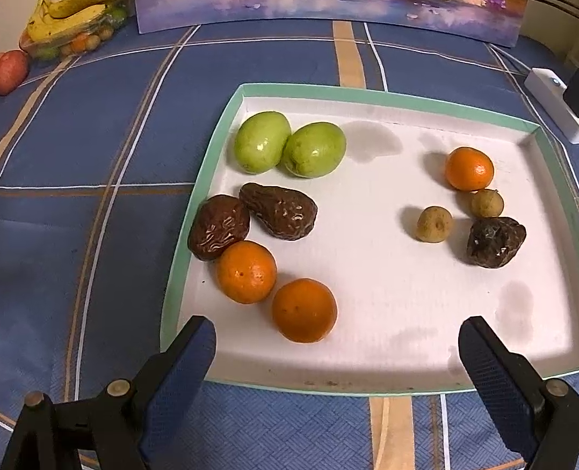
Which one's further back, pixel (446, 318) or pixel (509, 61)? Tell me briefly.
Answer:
Between pixel (446, 318) and pixel (509, 61), the greater distance from the camera belongs to pixel (509, 61).
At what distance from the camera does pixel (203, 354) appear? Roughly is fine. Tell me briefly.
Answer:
Measured from the camera, pixel (203, 354) is 0.10 m away.
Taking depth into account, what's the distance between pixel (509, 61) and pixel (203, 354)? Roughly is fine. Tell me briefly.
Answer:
The distance from pixel (509, 61) to pixel (203, 354) is 0.52 m.
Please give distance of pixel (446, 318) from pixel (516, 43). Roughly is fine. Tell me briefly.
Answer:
The distance of pixel (446, 318) from pixel (516, 43) is about 0.52 m.
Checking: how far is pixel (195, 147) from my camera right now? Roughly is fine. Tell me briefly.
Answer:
The range from the camera to pixel (195, 147) is 0.27 m.
